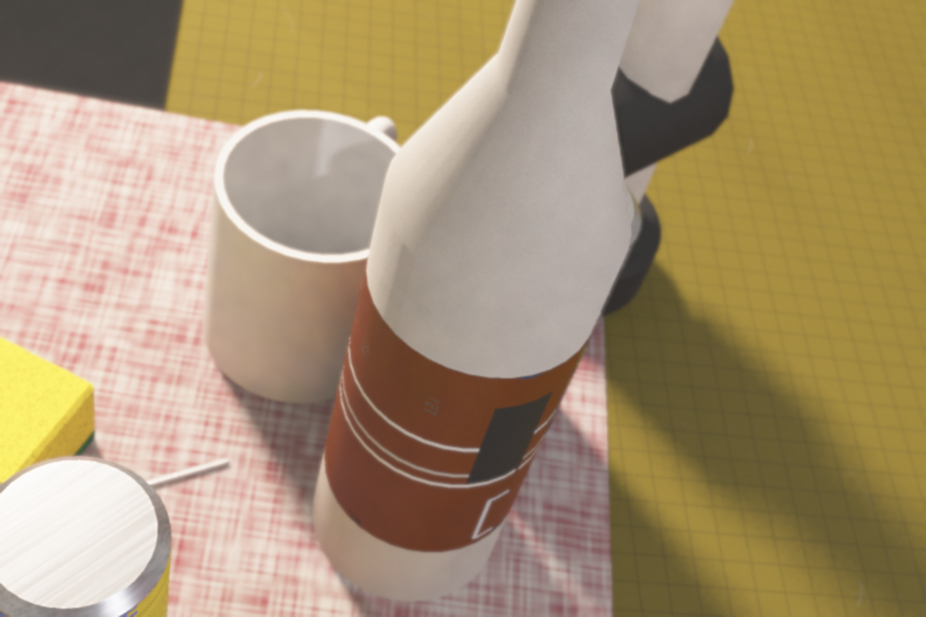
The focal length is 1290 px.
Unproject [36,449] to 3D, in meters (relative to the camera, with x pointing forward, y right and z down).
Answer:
(0.471, -0.156, 0.052)

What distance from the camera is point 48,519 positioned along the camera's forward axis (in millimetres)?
349

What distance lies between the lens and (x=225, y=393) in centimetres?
54.7

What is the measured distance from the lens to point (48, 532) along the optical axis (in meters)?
0.347

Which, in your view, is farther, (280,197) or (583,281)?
(280,197)

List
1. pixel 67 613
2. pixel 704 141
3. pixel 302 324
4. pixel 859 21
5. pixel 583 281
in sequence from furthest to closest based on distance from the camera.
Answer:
pixel 859 21
pixel 704 141
pixel 302 324
pixel 583 281
pixel 67 613

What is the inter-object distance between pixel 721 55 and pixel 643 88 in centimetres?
4.8

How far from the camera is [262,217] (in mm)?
567

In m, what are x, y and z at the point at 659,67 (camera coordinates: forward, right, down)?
(0.513, 0.078, -0.096)

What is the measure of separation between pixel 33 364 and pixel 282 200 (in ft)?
0.429

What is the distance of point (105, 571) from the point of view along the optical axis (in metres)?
0.343

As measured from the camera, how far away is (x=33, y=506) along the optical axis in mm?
351

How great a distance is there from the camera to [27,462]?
46.8cm

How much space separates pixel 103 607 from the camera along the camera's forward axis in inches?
13.31

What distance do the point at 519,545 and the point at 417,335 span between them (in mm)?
173

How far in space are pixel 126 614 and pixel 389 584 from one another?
165mm

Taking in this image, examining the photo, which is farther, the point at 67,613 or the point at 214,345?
the point at 214,345
